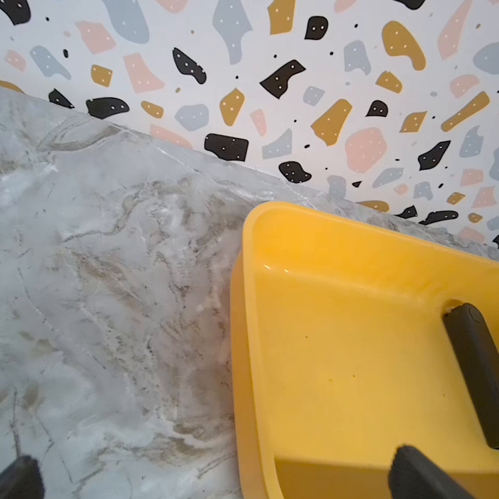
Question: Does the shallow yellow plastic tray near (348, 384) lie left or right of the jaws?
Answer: Right.

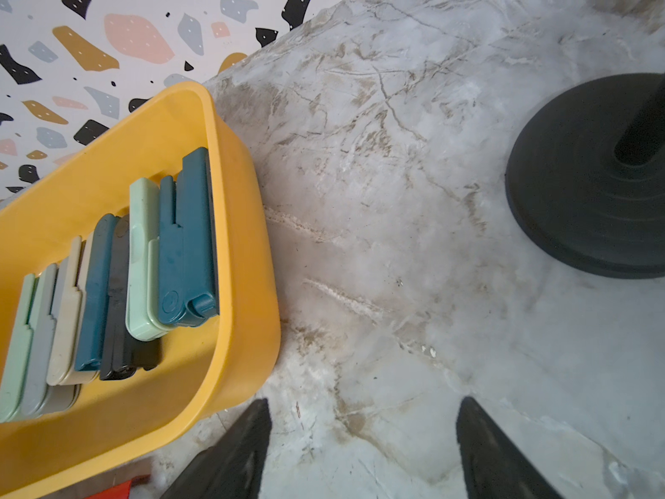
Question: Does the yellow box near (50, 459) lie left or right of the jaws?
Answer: Left.

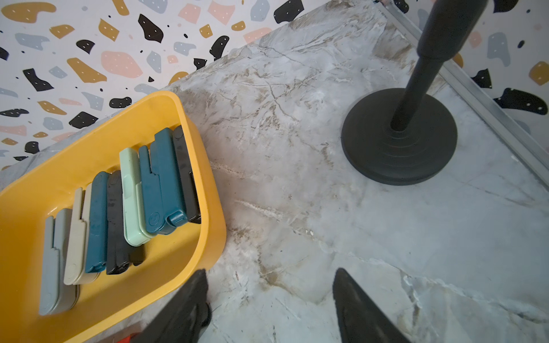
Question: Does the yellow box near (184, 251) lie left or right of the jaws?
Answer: Left.

